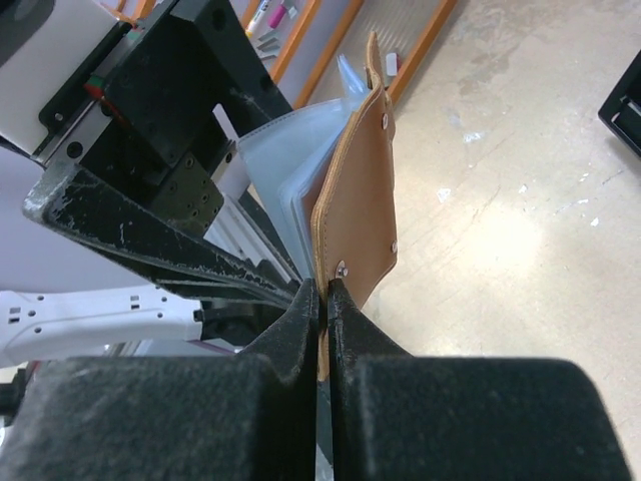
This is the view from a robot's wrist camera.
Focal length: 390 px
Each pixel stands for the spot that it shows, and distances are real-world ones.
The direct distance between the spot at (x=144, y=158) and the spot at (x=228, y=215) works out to 56 centimetres.
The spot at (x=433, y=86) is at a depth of 49 centimetres.
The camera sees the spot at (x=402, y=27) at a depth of 53 centimetres.
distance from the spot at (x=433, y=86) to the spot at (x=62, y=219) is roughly 46 centimetres
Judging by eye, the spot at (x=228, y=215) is 72 centimetres from the camera.
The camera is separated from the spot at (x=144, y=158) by 17 centimetres.
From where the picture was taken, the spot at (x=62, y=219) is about 12 centimetres away.
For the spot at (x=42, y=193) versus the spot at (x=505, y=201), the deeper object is the spot at (x=505, y=201).
